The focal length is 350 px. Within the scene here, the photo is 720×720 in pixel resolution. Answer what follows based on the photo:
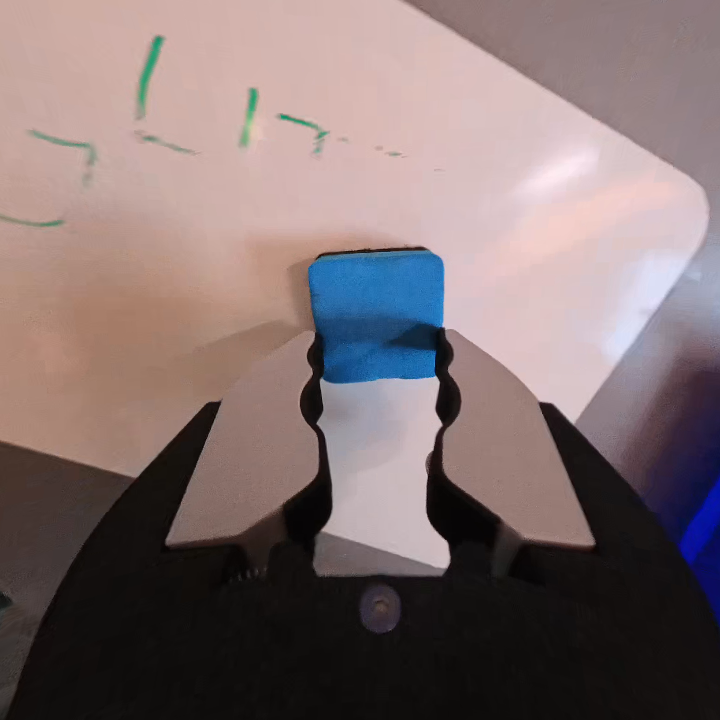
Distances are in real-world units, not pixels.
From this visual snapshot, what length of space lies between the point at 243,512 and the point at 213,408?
35mm

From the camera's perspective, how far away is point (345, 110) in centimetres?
13.0

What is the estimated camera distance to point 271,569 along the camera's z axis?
0.191 feet

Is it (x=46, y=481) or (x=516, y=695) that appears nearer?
(x=516, y=695)

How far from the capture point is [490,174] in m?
0.14

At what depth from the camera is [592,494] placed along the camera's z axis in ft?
0.22

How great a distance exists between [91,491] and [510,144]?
10.02 inches

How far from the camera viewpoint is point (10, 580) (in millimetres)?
216

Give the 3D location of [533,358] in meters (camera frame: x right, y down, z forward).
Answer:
(0.083, -0.001, 0.165)

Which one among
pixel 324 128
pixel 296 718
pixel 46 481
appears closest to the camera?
pixel 296 718

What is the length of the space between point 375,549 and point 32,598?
204 millimetres

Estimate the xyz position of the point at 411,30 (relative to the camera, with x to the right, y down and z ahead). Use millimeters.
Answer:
(18, -114, 121)

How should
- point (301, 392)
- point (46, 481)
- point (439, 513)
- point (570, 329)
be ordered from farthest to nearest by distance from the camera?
point (46, 481)
point (570, 329)
point (301, 392)
point (439, 513)

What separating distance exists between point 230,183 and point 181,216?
0.077 feet

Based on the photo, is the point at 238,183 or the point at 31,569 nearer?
the point at 238,183

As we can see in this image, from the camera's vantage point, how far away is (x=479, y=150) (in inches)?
5.27

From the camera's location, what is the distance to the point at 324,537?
0.20 m

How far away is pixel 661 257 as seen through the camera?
5.80 inches

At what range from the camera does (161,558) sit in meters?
0.06

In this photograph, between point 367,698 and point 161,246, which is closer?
point 367,698

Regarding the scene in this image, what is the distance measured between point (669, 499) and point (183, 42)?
1.031ft

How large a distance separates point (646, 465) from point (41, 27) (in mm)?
319

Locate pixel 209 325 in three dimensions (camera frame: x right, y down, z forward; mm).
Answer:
(-65, -15, 159)
